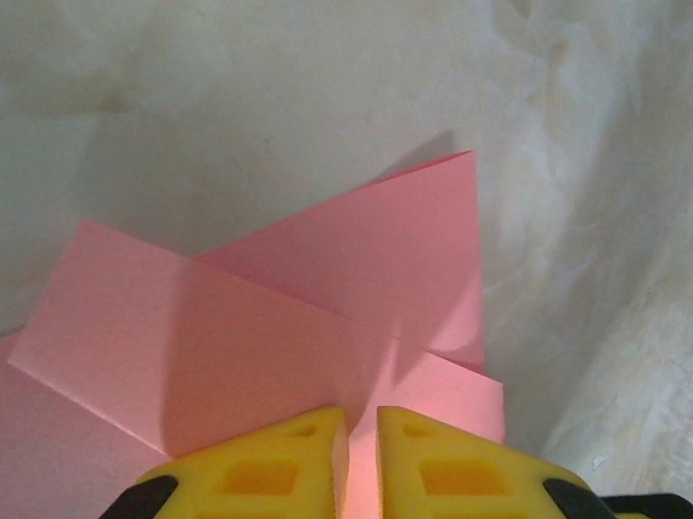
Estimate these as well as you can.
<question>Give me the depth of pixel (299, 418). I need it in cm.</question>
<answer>~8.3 cm</answer>
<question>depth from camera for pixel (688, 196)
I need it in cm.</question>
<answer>~19.4 cm</answer>
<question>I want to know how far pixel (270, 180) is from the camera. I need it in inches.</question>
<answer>~2.9 in</answer>
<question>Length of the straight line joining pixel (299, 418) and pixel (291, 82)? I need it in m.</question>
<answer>~0.055 m</answer>
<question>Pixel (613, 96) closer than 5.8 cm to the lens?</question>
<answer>no</answer>
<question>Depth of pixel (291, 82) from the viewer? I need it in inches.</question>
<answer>~2.8 in</answer>
